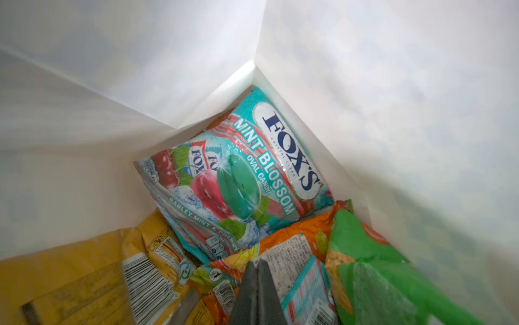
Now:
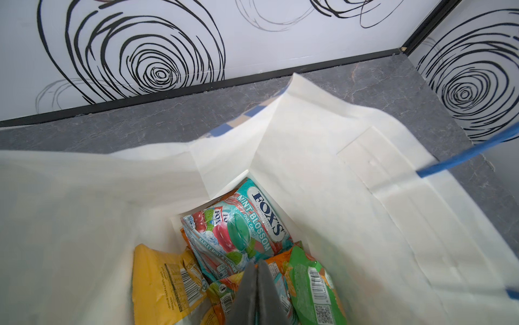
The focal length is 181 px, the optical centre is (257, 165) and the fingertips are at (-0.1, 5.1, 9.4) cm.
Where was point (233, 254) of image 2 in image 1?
[231, 223]
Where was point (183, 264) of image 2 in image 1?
[140, 245]
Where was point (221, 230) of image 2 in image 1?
[207, 185]
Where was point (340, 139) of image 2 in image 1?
out of view
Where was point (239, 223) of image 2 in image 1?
[239, 173]
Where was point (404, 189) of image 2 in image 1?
out of view
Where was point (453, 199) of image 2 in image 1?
out of view
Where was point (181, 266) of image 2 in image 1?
[131, 252]
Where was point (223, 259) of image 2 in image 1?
[216, 230]
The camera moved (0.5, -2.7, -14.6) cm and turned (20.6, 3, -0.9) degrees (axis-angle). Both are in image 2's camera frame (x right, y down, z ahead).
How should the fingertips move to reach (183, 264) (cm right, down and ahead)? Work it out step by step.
In image 1: (140, 245)
Lens distortion: small
With the camera's turn undone = (140, 245) rotated by (-20.6, -3, 0.9) degrees = (87, 346)
Disparity in x = 87 − 183 = -96 px
Pixels from centre = 87 − 257 = -170 px
Depth = (focal length × move right − pixels from centre × move ahead) ÷ disparity = (181 × 0.5 − (-170) × (-14.6)) ÷ (-96) = (90.5 − 2482) ÷ (-96) = -2391.5 ÷ (-96) = 24.9 cm
Right of the camera ≈ -10.2 cm
Down from the camera ≈ 12.7 cm
From the fingertips = (right, down, depth) − fingertips = (-10.2, 12.7, 24.9) − (-0.1, 5.1, 9.4) = (-10.1, 7.6, 15.5) cm
Between the fingers? no
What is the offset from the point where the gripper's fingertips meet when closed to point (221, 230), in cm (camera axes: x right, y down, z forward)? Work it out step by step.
In image 1: (207, 185)
Lens distortion: small
With the camera's turn undone = (207, 185) rotated by (-20.6, -3, 0.9) degrees = (189, 257)
Disparity in x = 189 − 221 = -32 px
Pixels from centre = 189 − 257 = -68 px
Depth = (focal length × move right − pixels from centre × move ahead) ÷ disparity = (181 × 0.5 − (-68) × (-14.6)) ÷ (-32) = (90.5 − 992.8) ÷ (-32) = -902.3 ÷ (-32) = 28.2 cm
Right of the camera ≈ -5.6 cm
Down from the camera ≈ 9.5 cm
From the fingertips = (right, down, depth) − fingertips = (-5.6, 9.5, 28.2) − (-0.1, 5.1, 9.4) = (-5.5, 4.4, 18.8) cm
Between the fingers? no
